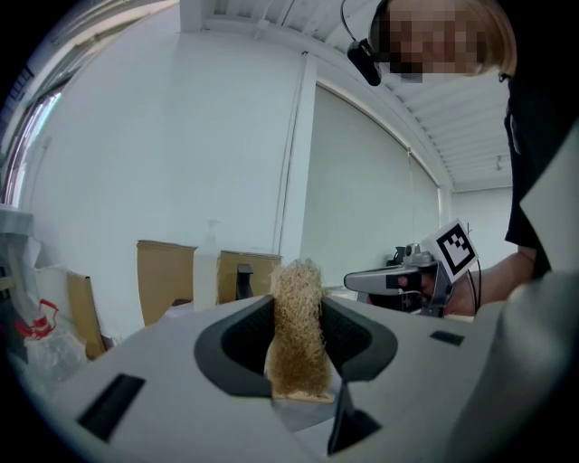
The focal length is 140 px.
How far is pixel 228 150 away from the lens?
53.6 cm

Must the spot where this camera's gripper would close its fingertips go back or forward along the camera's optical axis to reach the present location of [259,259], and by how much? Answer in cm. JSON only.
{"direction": "forward", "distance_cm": 43.7}

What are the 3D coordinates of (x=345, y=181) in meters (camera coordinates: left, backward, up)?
(-0.424, -1.016, 0.390)

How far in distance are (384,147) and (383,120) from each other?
1.307 feet

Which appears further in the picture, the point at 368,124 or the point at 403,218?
the point at 403,218

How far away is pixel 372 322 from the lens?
60mm

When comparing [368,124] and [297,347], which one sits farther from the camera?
[368,124]

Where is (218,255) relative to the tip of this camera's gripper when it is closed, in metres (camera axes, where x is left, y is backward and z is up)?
(0.237, -0.280, -0.026)

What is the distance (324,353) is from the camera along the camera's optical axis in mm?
94

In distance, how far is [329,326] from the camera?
9.1 cm

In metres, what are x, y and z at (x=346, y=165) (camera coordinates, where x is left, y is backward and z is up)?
(-0.457, -1.030, 0.535)

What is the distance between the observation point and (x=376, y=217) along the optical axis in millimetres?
1166

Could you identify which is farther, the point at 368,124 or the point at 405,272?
the point at 368,124

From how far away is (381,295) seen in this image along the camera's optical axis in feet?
0.53

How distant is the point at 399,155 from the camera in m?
1.43

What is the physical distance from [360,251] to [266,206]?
890 millimetres

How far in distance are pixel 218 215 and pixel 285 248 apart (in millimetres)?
319

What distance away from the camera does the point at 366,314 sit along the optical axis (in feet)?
0.23

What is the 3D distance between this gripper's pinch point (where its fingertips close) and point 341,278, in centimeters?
101.9

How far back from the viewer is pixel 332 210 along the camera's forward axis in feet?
3.15

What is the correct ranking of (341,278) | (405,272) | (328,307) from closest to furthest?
(328,307) → (405,272) → (341,278)

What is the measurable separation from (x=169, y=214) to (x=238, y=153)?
0.40 m

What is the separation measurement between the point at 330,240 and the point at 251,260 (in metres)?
0.61

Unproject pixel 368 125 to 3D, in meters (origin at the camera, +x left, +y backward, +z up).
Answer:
(-0.867, -1.199, 1.190)

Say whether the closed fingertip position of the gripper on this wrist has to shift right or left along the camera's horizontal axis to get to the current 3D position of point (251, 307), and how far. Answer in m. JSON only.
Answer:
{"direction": "left", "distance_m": 0.036}

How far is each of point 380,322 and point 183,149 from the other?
2.549ft

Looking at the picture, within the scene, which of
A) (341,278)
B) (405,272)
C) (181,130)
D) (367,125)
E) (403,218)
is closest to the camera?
(405,272)
